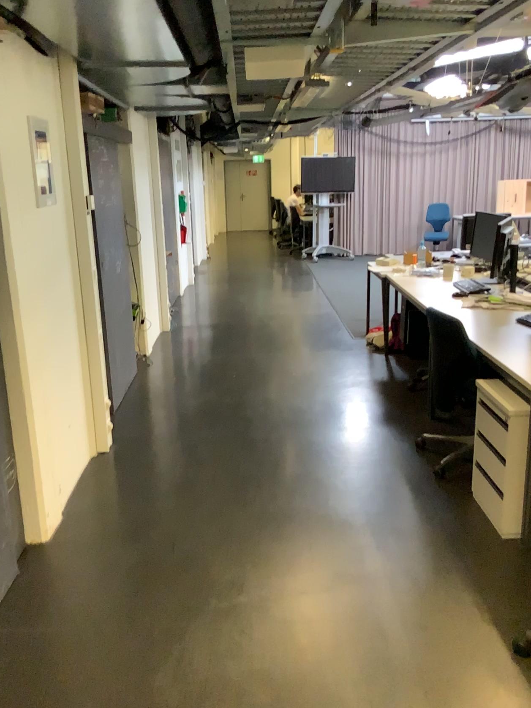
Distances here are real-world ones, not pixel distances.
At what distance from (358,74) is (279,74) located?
0.98 meters

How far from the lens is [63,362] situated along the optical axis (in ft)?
11.6

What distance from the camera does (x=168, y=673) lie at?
225cm

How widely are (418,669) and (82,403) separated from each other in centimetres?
241

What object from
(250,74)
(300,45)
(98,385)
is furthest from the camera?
(98,385)

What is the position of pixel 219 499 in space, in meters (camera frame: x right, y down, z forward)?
(-0.24, 0.75, 3.47)

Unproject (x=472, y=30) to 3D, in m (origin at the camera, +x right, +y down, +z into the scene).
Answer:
(0.79, -1.24, 2.58)

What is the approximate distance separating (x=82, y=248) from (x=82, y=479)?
4.30ft

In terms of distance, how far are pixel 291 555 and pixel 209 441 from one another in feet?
4.68

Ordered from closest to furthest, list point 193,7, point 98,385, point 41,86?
point 193,7, point 41,86, point 98,385

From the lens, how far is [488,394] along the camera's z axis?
3028 millimetres

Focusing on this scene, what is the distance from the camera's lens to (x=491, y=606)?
256cm

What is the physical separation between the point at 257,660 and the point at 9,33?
90.0 inches

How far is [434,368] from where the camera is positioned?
3.70 meters

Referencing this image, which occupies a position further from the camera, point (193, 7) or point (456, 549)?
point (456, 549)

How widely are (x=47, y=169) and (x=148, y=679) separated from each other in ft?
7.79

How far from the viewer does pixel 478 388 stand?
313 centimetres

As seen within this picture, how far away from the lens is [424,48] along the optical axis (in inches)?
115

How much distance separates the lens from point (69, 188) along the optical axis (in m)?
3.68

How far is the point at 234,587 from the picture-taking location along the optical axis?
271cm

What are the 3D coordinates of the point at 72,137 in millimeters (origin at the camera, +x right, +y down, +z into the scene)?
(-1068, -1200, 3698)

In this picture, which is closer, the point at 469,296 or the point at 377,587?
the point at 377,587

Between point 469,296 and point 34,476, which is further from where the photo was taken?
point 469,296
